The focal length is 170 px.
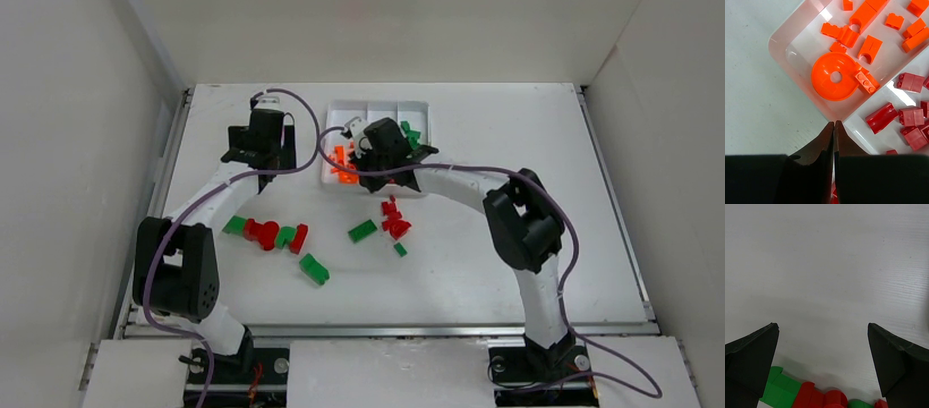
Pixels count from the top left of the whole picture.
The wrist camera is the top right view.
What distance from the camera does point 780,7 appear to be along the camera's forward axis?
187 mm

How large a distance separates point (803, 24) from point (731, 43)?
0.286 feet

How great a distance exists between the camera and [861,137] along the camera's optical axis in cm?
18.3

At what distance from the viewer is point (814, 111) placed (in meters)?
0.193

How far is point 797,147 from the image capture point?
0.658ft

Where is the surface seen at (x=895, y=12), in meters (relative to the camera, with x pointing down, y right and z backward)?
(-0.091, 0.069, -0.165)

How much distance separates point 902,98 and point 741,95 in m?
0.182

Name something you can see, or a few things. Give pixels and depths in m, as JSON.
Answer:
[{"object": "tray", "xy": [795, 70], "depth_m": 0.189}]

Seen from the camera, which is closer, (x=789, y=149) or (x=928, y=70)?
(x=928, y=70)

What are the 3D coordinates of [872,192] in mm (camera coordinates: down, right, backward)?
(16, 8, -29)

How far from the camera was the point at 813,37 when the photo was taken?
0.182 meters

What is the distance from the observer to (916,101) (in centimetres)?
16.9

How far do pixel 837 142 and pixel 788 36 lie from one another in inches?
5.49

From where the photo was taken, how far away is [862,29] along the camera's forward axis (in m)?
0.162

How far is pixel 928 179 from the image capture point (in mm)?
29

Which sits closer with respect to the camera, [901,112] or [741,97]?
[901,112]

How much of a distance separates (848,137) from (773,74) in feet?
0.424

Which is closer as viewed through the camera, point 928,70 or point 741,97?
point 928,70
